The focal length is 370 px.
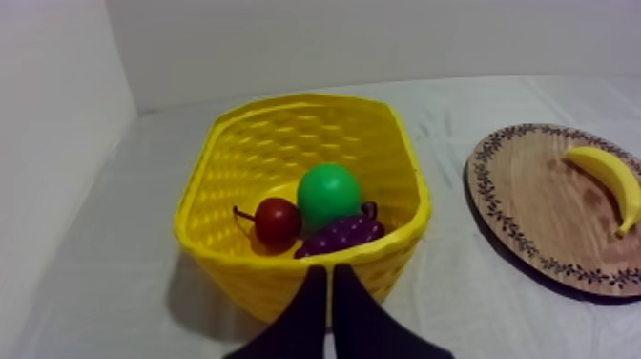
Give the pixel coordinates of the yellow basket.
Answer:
(238, 258)

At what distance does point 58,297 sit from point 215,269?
0.887 ft

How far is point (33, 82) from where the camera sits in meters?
0.381

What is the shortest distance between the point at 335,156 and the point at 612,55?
76.2 cm

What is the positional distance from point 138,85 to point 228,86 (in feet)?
0.651

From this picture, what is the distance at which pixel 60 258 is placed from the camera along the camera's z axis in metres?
0.398

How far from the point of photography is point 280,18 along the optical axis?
2.048ft

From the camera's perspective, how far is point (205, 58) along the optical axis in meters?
0.663

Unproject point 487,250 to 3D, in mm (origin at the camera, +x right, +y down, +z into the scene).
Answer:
(171, 69, 345)

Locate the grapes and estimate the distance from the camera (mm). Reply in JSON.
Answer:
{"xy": [341, 234], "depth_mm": 319}

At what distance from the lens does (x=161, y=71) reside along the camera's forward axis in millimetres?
673

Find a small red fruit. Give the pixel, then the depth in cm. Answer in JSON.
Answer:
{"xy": [277, 221], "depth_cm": 36.8}

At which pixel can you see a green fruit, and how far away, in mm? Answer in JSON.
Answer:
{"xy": [327, 194], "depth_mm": 360}

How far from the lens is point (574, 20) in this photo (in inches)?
23.63

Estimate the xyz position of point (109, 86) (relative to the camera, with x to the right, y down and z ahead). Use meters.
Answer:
(-0.400, -0.183, 0.600)

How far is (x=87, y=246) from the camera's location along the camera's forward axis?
41.7cm

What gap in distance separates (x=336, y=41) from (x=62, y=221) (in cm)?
55.6

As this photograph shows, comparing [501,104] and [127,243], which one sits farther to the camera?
[501,104]

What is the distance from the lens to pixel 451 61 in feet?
2.201

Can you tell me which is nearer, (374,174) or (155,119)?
(374,174)

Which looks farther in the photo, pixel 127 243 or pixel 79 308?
pixel 127 243
